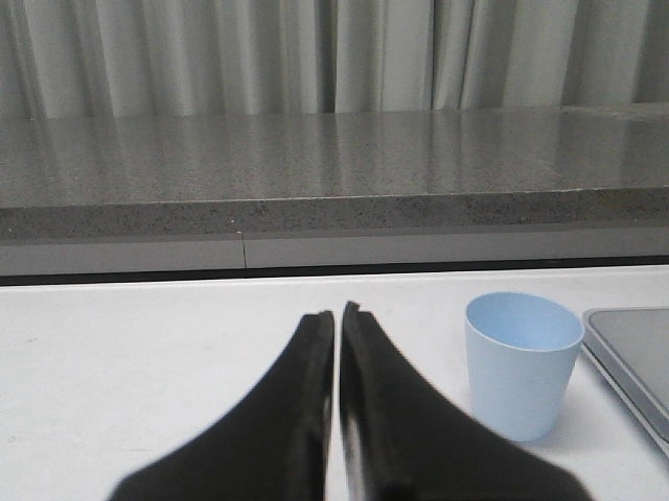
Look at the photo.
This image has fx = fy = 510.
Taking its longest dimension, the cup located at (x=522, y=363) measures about 102 mm.
